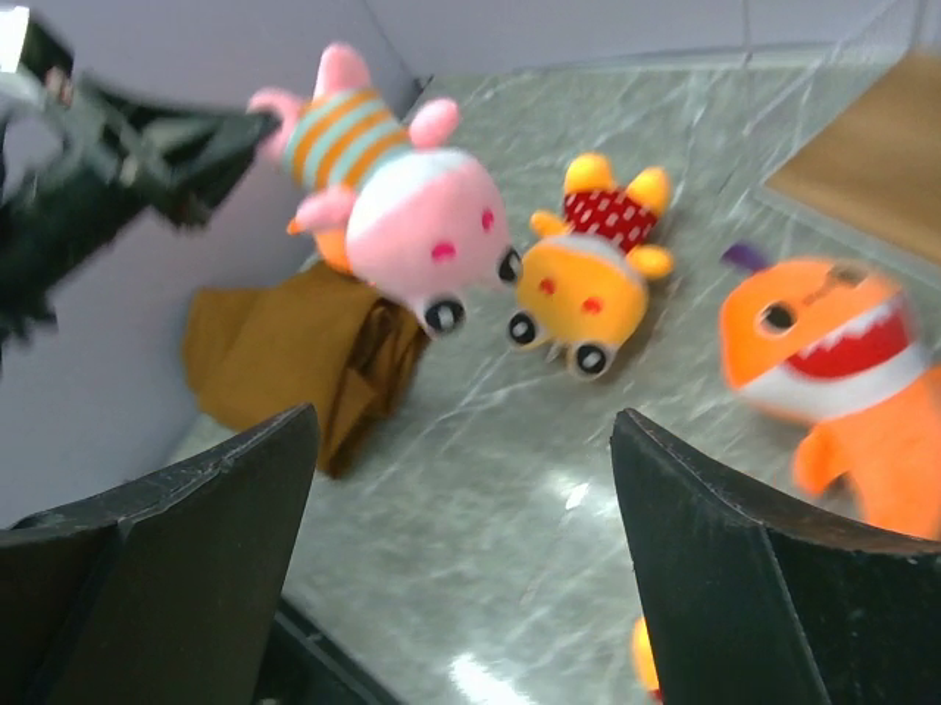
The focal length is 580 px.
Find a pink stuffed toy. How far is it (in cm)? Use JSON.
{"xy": [403, 209], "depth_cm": 34.3}
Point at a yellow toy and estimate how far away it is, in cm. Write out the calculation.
Position in the image: (582, 297)
Endpoints: (528, 252), (651, 280)
Apparent size = √((651 − 528)² + (280 − 252)²) = 126 px
Real size ≈ 11.1 cm
Distance from the camera = focal length × real size ÷ apparent size = 580 × 11.1 ÷ 126 = 51.1 cm
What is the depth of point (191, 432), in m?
0.73
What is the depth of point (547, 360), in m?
0.55
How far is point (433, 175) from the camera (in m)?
0.35
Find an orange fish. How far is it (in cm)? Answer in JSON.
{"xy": [825, 353], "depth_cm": 35.2}
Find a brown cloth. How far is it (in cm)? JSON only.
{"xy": [315, 338], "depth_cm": 60.5}
